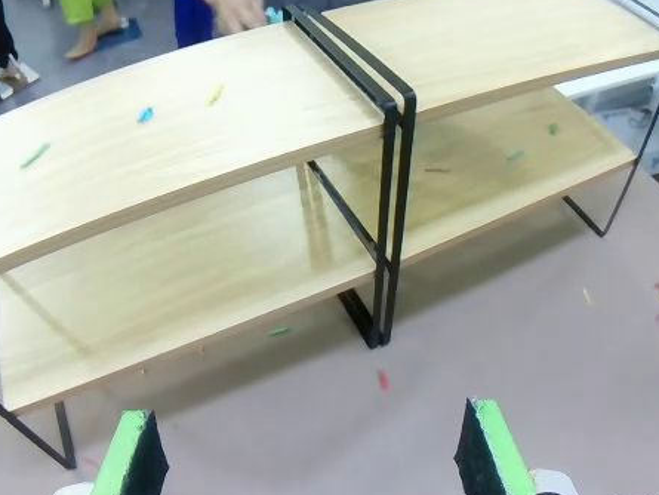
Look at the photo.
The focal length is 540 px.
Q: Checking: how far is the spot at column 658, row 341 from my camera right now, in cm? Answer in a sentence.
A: Along the camera's viewing axis, the spot at column 658, row 341 is 64.9 cm out.
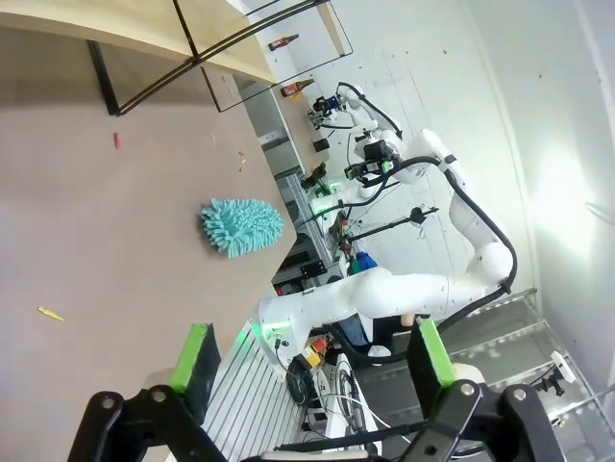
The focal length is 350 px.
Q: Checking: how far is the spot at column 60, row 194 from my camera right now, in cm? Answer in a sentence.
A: Along the camera's viewing axis, the spot at column 60, row 194 is 32.6 cm out.
